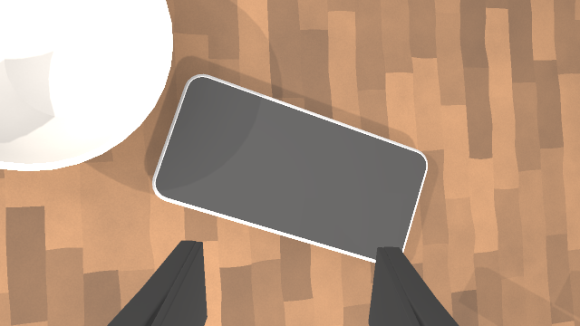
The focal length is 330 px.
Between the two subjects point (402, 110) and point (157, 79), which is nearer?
point (157, 79)

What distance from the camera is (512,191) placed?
0.212 m

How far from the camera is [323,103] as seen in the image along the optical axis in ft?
0.634

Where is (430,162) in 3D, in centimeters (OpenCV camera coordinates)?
(8.6, 0.0, 20.3)

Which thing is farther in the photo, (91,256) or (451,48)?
(451,48)

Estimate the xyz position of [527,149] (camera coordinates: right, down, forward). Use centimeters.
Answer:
(15.4, -0.9, 21.4)

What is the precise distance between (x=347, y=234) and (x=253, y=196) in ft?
0.186

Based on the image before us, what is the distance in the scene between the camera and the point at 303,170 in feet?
0.598

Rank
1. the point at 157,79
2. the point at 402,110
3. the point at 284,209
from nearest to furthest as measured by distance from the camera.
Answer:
the point at 157,79 → the point at 284,209 → the point at 402,110

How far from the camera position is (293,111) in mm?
182

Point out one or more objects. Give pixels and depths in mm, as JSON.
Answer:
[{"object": "phone", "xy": [288, 170], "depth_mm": 181}, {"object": "bowl", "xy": [77, 77], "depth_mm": 169}]

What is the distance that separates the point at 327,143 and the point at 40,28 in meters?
0.158

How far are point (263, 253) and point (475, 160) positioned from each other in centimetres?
14.3

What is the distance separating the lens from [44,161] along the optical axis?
0.138 meters

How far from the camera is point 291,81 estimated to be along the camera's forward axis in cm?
19.1

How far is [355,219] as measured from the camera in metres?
0.187

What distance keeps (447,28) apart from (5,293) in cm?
28.6

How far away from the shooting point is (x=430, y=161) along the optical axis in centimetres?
20.3
